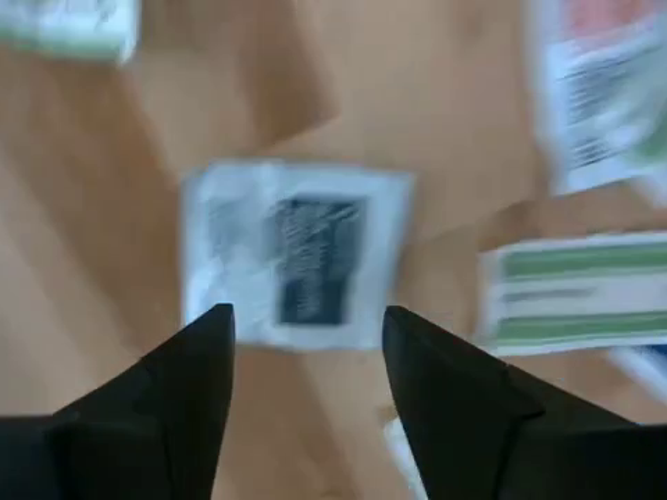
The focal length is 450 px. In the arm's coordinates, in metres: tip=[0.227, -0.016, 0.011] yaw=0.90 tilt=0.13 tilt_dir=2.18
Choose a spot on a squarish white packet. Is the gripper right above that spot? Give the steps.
Squarish white packet: pixel (296, 253)
Where the gripper would land: (313, 311)
Gap right in the image ≈ -0.004 m
Gap up in the image ≈ 0.017 m
Image right, in the arm's axes = (cos(yaw), sin(yaw)) = (cos(0.90), sin(0.90)) = (0.622, 0.783)
Image up, in the arm's axes = (-sin(yaw), cos(yaw)) = (-0.783, 0.622)
Move = gap right * image right + gap up * image up = -0.004 * (0.622, 0.783) + 0.017 * (-0.783, 0.622) = (-0.016, 0.007) m
New position = tip + move = (0.227, -0.016) + (-0.016, 0.007) = (0.211, -0.009) m
Length of the move = sqrt((-0.016)^2 + 0.007^2) = 0.017 m
Lined up (within 0.02 m)? 0.017 < 0.02, so yes
